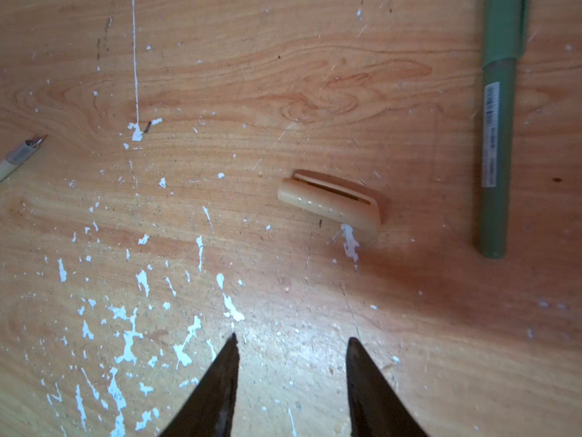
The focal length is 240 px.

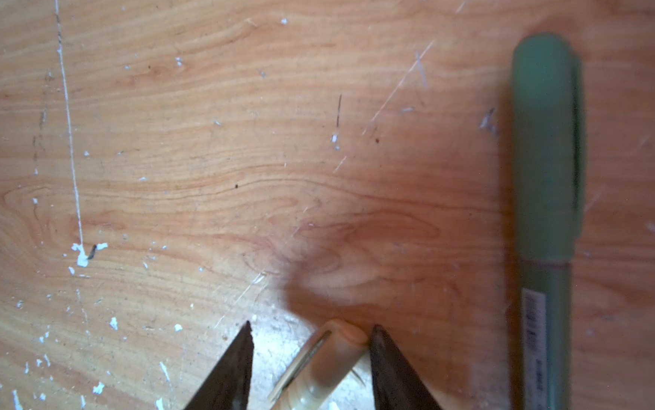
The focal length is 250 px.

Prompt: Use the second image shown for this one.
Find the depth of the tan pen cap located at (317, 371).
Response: 0.097 m

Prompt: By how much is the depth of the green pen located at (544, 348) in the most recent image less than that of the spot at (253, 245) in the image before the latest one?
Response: 0.083 m

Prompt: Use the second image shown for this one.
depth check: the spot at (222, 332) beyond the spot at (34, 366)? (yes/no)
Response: no

